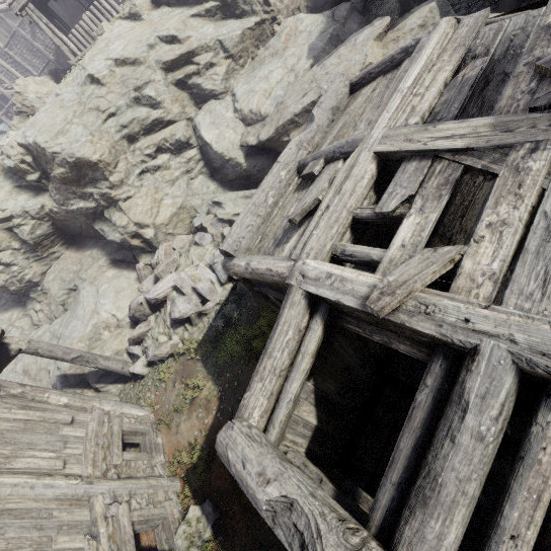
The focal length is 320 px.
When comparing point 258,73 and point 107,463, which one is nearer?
point 107,463

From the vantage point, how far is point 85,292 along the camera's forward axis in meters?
13.9

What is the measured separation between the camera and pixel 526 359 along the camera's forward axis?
222cm

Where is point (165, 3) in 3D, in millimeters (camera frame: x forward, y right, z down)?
(13221, -4319, -10737)

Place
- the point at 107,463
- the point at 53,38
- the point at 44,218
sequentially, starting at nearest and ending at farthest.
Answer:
1. the point at 107,463
2. the point at 44,218
3. the point at 53,38

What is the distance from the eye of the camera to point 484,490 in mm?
4290

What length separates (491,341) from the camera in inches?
93.3

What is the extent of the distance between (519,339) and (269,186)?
4728 mm

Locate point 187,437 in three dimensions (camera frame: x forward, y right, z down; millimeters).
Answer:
(8624, -2322, 4317)

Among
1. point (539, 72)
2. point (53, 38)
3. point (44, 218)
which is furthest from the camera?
point (53, 38)

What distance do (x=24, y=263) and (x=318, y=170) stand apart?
1500cm

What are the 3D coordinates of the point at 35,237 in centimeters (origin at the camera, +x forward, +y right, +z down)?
(1404, -1007, -158)

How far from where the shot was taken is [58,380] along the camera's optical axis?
38.4 feet

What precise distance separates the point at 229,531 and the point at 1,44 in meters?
43.3

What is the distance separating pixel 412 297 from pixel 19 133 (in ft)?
52.4

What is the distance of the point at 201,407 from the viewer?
8.84m

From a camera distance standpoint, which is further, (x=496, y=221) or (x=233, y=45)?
(x=233, y=45)

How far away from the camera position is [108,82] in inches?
481

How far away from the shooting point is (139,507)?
6.94 metres

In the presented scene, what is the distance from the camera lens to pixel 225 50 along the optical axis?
12.6 metres

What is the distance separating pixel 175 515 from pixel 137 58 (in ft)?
46.6

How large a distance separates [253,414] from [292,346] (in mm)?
935

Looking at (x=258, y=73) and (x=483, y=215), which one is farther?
(x=258, y=73)
